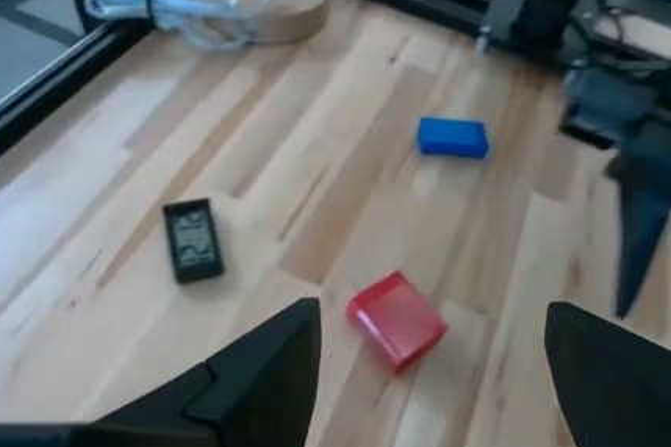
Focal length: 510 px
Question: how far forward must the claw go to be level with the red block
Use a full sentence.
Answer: The axial distance from the jaws to the red block is 20.8 cm.

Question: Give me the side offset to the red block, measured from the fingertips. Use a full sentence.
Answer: The left/right displacement of the red block relative to the tool tip is 0.4 cm to the left.

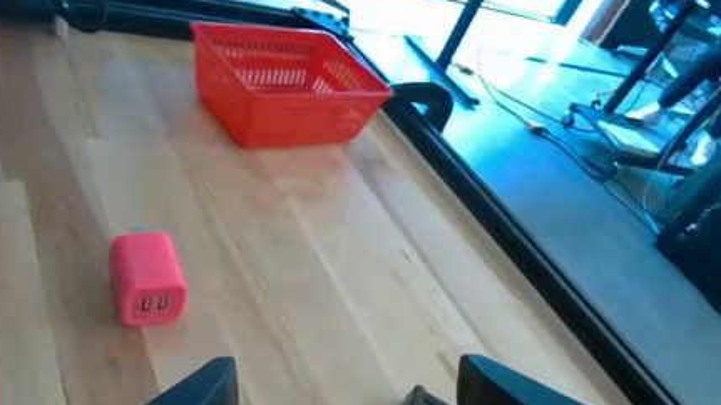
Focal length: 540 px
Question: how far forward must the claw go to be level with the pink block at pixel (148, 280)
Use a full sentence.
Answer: The axial distance from the jaws to the pink block at pixel (148, 280) is 16.5 cm.

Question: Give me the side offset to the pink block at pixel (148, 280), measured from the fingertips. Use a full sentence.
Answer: The left/right displacement of the pink block at pixel (148, 280) relative to the tool tip is 9.2 cm to the left.

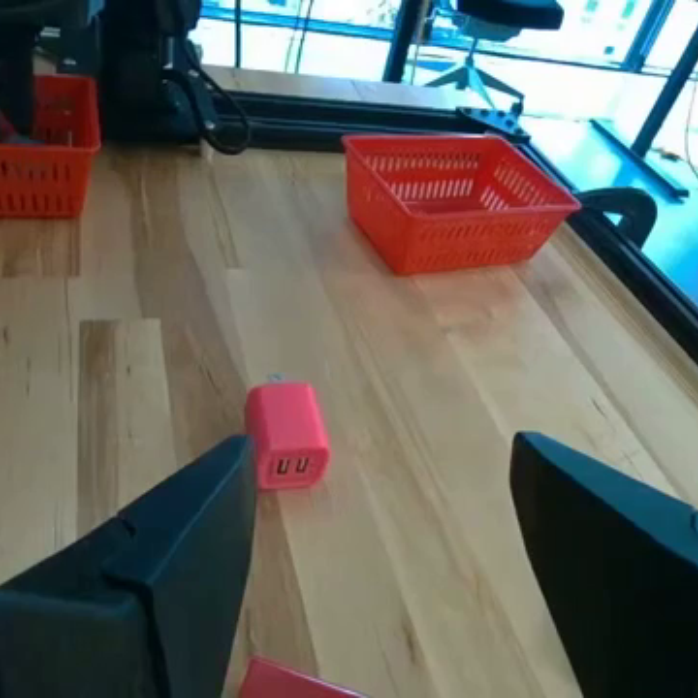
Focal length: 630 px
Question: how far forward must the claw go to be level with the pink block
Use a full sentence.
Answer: The axial distance from the jaws to the pink block is 15.6 cm.

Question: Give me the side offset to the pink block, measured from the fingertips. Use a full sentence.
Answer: The left/right displacement of the pink block relative to the tool tip is 3.3 cm to the left.

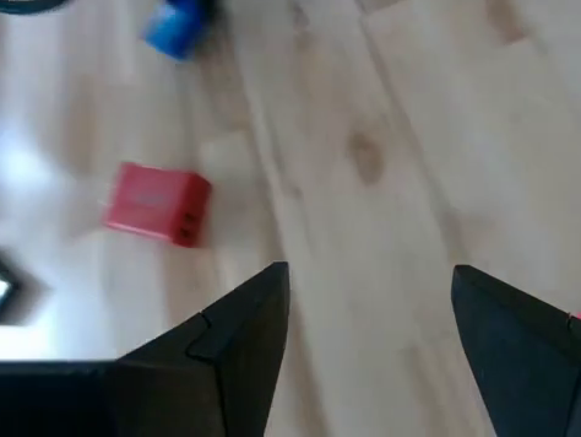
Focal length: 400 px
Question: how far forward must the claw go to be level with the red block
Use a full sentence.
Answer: The axial distance from the jaws to the red block is 13.4 cm.

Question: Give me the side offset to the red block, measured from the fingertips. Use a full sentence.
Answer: The left/right displacement of the red block relative to the tool tip is 11.8 cm to the left.

